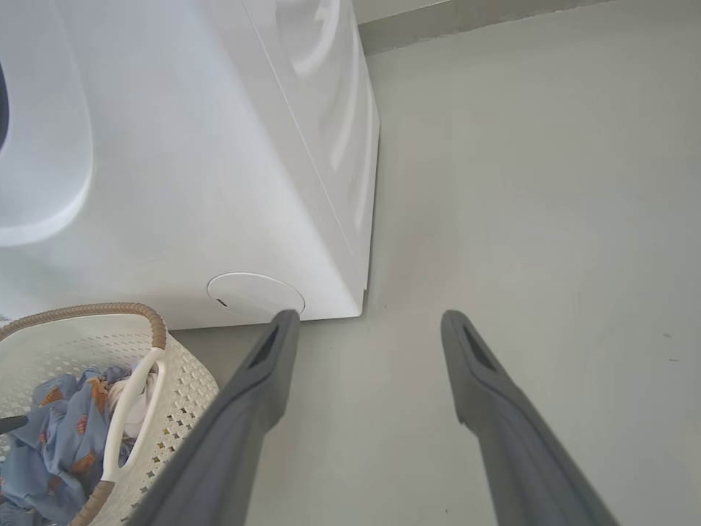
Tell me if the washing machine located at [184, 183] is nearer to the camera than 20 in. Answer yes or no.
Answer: yes
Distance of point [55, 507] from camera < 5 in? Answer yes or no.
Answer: no
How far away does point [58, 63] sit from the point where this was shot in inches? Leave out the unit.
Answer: 8.2
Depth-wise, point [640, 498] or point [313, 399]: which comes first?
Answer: point [640, 498]
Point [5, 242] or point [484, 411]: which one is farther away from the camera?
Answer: point [5, 242]
